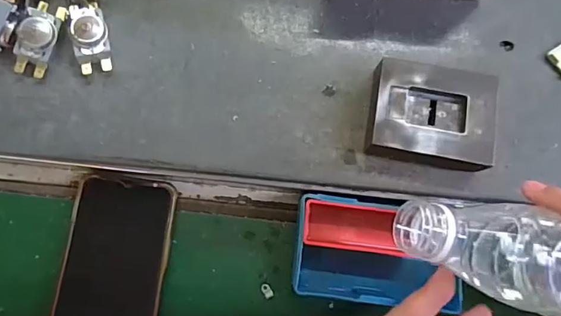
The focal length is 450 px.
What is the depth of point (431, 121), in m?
0.307
